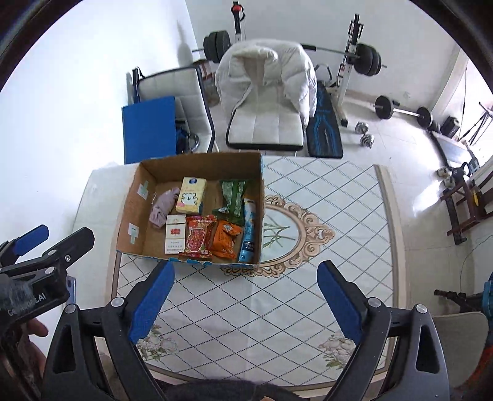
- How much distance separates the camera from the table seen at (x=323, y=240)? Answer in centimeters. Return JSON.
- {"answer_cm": 44.8}
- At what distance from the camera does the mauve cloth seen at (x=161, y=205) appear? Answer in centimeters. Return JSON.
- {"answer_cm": 47.1}
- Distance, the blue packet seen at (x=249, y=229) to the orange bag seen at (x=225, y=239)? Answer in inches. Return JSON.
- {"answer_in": 2.5}
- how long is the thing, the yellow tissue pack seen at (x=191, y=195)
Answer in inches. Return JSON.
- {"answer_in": 3.9}
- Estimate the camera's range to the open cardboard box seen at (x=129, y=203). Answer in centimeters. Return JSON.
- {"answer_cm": 42.9}
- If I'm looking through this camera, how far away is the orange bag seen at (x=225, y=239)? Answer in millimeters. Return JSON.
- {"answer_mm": 413}
